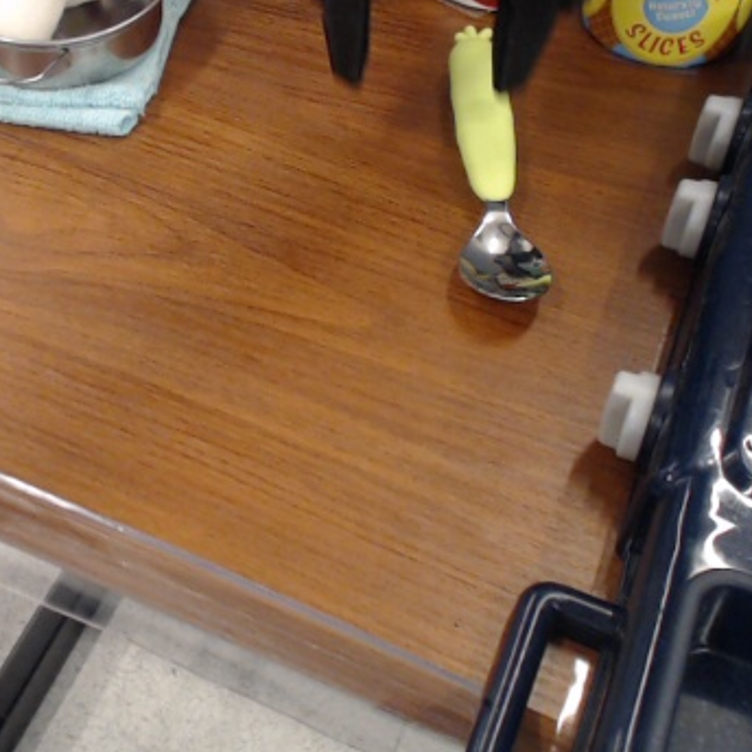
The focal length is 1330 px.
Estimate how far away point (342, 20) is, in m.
0.46
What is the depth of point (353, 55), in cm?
47.3
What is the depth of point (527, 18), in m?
0.45
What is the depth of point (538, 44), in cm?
46.0
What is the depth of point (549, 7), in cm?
44.8
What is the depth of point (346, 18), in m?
0.46
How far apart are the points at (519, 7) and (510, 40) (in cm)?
1.6
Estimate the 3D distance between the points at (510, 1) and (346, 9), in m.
0.06
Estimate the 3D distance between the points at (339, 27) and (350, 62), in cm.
1.7
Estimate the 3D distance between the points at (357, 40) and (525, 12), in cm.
5.8
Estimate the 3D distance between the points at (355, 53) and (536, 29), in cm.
6.3
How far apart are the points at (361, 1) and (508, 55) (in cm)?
5.7
